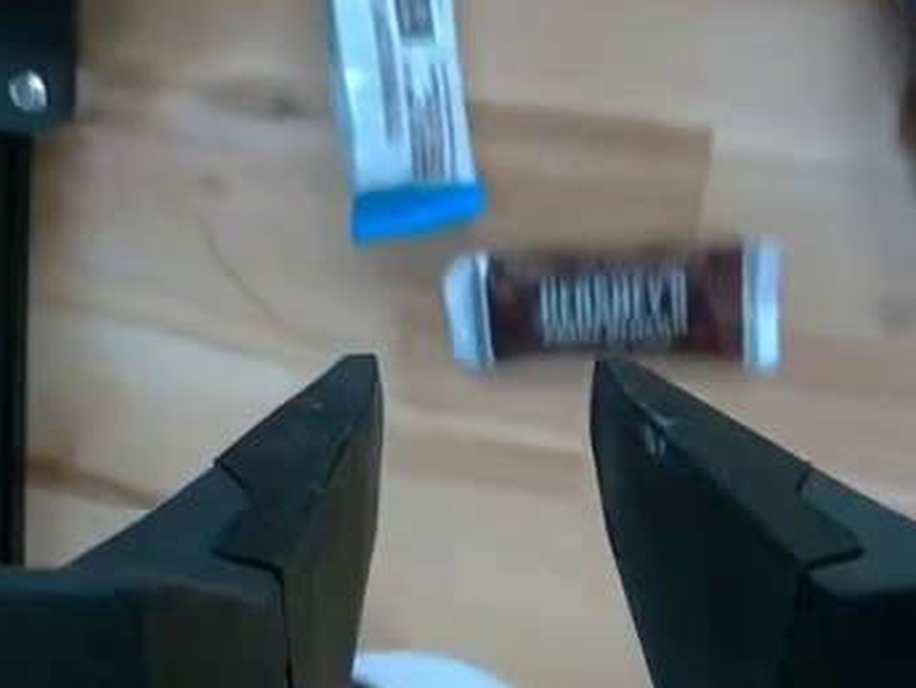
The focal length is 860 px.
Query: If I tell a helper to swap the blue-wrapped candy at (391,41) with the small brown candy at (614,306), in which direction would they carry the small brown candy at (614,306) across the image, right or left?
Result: Left.
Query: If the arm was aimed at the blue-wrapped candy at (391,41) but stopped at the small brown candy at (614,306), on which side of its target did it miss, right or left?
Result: Right.
